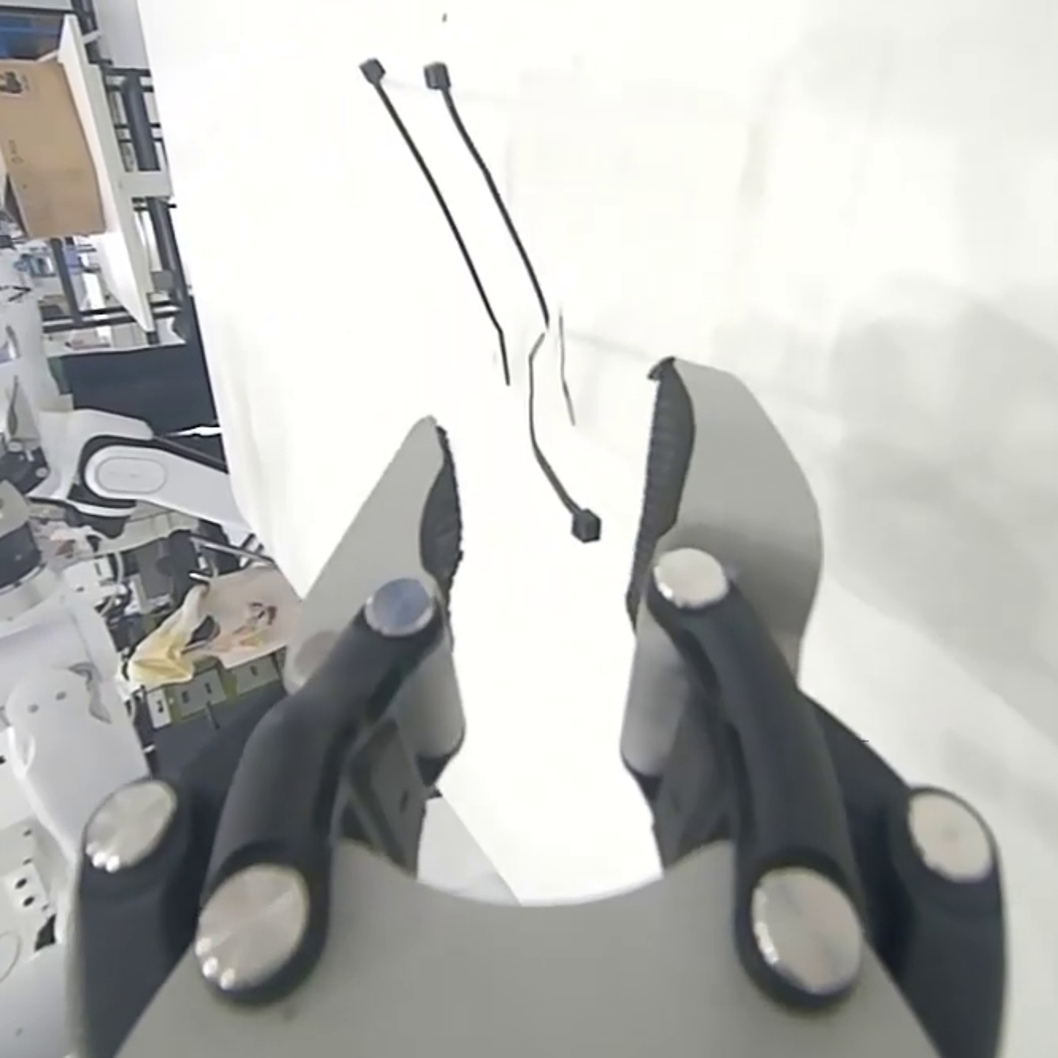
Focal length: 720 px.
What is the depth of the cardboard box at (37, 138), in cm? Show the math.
True span ≈ 37.1 cm
Opposite edges: (13, 60), (68, 236)
Span in pixels = √((68 − 13)² + (236 − 60)²) = 184 px
Depth = focal length × true span / span in pixels = 720 × 37.1 / 184 = 145.2 cm
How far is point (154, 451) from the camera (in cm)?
186.7
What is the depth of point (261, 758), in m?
0.07
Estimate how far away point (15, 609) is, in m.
0.52
